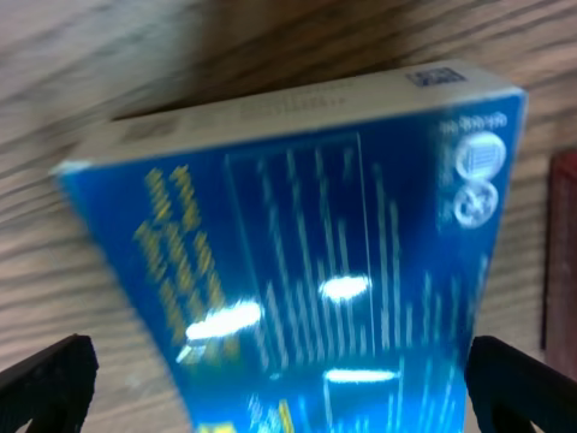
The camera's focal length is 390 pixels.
A string stretched from pixel [369, 154] to pixel [358, 306] would measure 3cm.
The camera sees pixel [219, 225] at a depth of 7cm.
The range from the camera to pixel [462, 175] is 7cm.
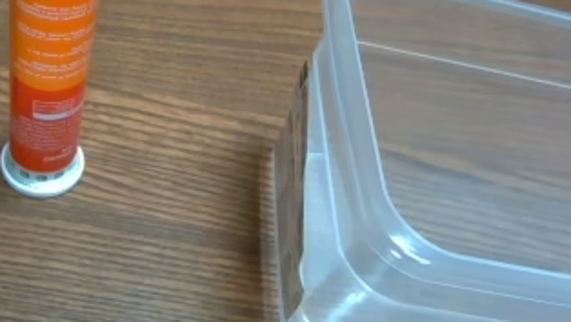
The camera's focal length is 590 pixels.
A string stretched from pixel [275, 0] to pixel [142, 177] would measure 17cm.
The camera sees pixel [257, 62] at a depth of 33cm.
The range from the camera to pixel [139, 226] is 24cm.
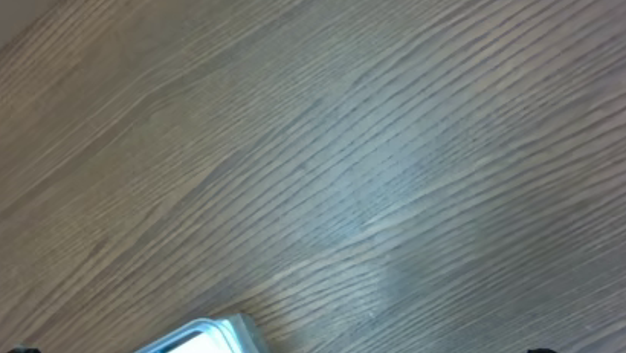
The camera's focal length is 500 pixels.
A string stretched from pixel [208, 87] to pixel [130, 101] would measure 9cm.
The camera sees pixel [319, 37] at a depth of 46cm.
The range from the camera to pixel [208, 87] is 48cm.
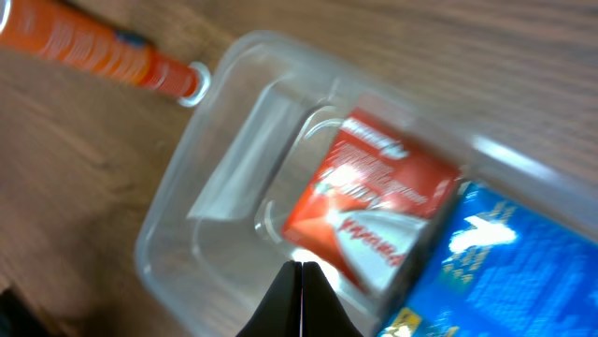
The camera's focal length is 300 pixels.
A string stretched from pixel [545, 39] to pixel [114, 215] would measure 36cm.
The camera sees pixel [335, 254] at a depth of 18cm.
The range from the camera to pixel [75, 214] is 31cm.
